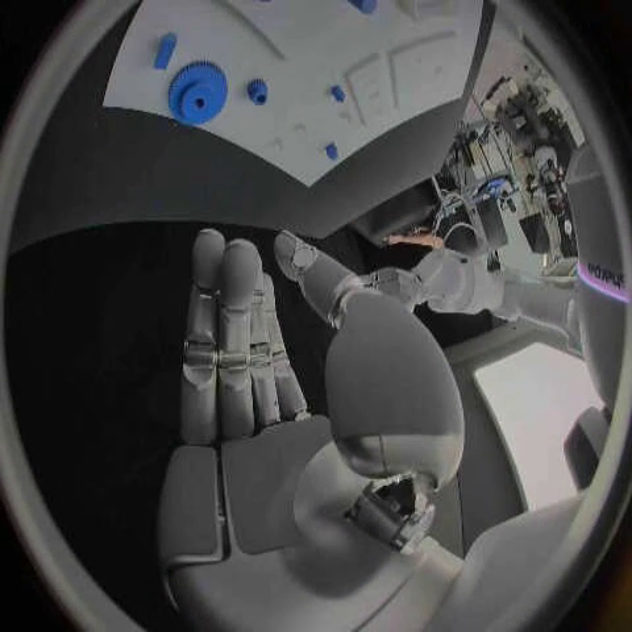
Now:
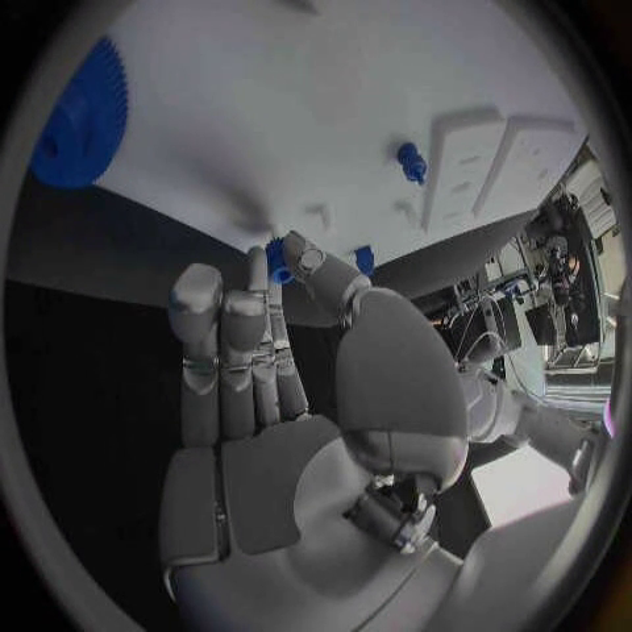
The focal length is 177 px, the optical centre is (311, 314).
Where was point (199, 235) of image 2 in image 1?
[240, 150]
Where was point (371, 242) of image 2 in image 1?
[333, 140]
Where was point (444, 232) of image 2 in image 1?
[382, 125]
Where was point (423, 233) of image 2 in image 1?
[365, 129]
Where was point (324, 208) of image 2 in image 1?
[302, 125]
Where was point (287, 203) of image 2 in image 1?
[284, 125]
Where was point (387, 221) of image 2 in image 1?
[338, 125]
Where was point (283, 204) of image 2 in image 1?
[283, 126]
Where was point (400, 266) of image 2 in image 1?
[363, 158]
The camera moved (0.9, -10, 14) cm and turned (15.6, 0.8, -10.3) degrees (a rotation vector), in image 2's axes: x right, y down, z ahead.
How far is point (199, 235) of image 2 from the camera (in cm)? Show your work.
In image 1: (240, 150)
Lens distortion: too large to triangulate
Depth ≈ 11.6 cm
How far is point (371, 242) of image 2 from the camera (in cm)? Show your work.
In image 1: (333, 140)
Lens distortion: too large to triangulate
Depth ≈ 18.0 cm
